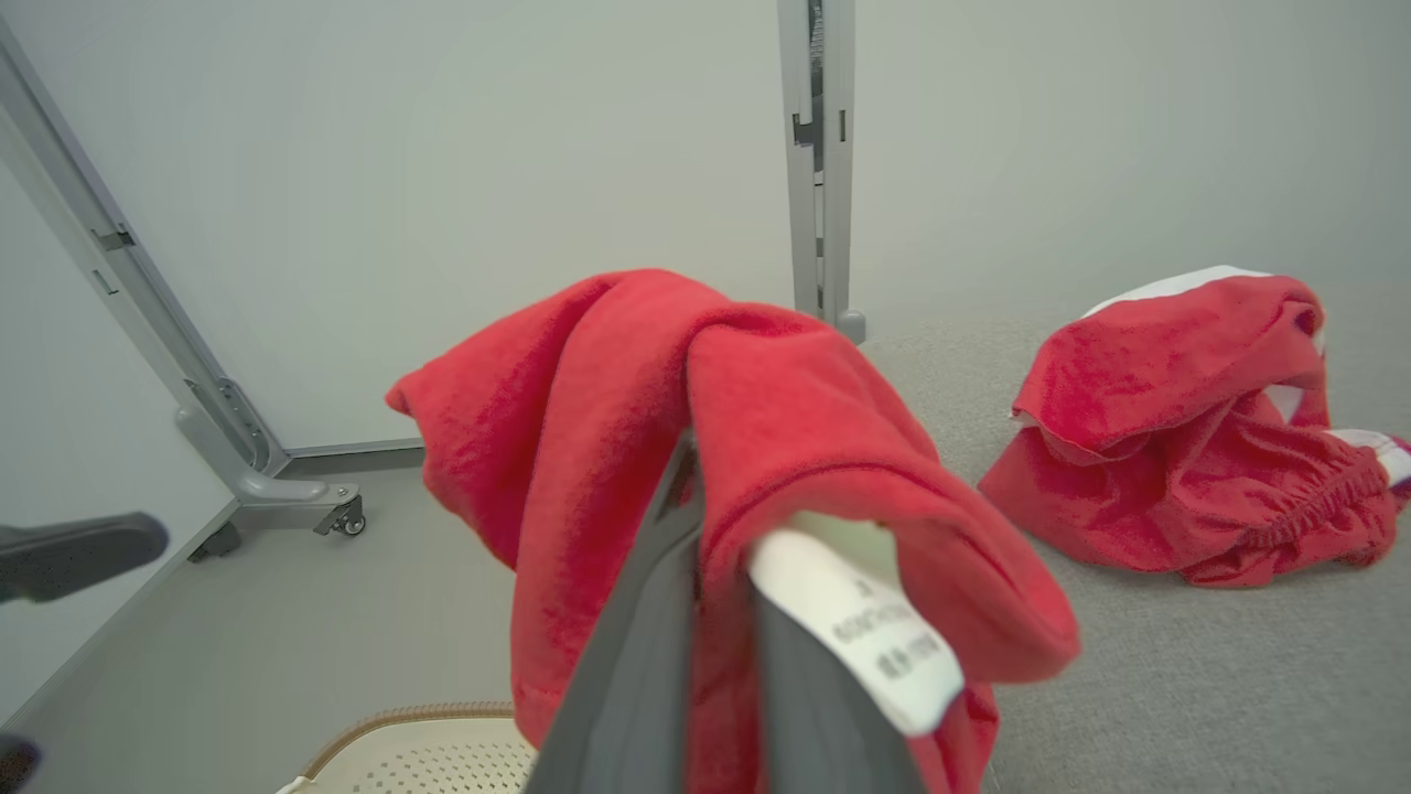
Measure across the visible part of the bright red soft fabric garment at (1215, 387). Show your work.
Real size ≈ 12.9 cm
Opposite edges: (1178, 570), (1240, 271)
Size in the image = √((1240 − 1178)² + (570 − 271)²) = 305 px
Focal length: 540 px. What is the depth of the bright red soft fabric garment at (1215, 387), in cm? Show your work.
Depth = focal length × real size ÷ size in the image = 540 × 12.9 ÷ 305 = 22.8 cm
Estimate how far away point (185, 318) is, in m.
0.825
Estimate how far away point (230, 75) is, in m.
0.642
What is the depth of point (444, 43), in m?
0.620
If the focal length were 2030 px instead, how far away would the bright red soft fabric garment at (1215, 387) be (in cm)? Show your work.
Depth = focal length × real size ÷ size in the image = 2030 × 12.9 ÷ 305 = 85.9 cm
